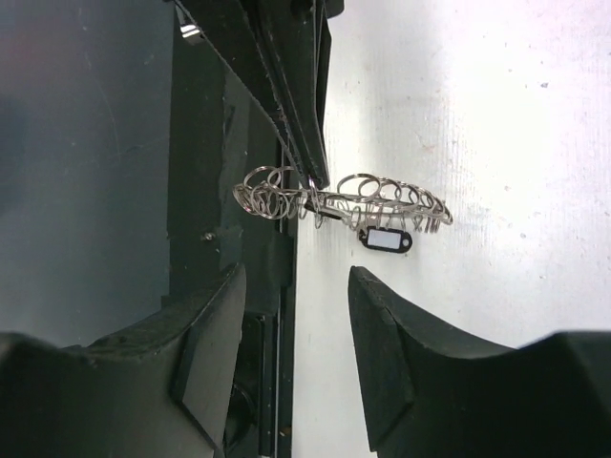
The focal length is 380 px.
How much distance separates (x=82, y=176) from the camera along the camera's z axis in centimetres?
47.4

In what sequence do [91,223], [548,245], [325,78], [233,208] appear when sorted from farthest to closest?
[91,223] > [233,208] > [548,245] > [325,78]

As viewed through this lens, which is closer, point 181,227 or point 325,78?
point 325,78

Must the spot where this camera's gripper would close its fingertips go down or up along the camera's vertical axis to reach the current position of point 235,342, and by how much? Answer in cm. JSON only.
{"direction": "down", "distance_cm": 2.2}

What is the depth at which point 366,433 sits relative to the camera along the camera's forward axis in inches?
14.17

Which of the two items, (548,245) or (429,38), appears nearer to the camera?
(548,245)

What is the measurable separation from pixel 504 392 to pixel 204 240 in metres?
0.396

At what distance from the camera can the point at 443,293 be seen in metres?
0.342

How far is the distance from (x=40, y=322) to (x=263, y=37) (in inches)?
20.63

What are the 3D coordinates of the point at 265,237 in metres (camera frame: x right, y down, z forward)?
(-0.040, 0.010, 0.397)

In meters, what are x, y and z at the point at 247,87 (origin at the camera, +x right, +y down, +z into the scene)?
(-0.021, -0.054, 0.144)

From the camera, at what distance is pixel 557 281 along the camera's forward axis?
1.035 ft

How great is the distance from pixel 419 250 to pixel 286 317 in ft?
0.493

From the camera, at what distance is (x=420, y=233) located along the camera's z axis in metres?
0.350

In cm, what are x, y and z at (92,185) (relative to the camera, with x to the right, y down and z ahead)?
(-26.6, -5.3, 46.9)

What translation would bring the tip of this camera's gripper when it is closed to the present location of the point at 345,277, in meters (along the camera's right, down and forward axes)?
(0.044, 0.030, 0.221)

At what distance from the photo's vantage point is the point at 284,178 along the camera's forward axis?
39.4 centimetres

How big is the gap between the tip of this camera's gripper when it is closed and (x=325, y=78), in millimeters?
99

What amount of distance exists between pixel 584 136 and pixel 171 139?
1.343 ft

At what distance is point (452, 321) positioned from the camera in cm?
33.9

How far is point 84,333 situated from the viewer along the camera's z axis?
18.40 inches

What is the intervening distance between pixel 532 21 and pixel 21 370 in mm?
417

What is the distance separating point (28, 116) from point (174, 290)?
1.072 feet

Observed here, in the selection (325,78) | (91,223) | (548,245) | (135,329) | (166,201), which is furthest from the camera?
(91,223)

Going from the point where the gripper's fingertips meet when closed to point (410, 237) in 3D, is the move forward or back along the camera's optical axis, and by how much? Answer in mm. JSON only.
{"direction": "forward", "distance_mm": 202}

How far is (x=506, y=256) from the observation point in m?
0.327

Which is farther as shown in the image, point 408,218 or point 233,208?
point 233,208
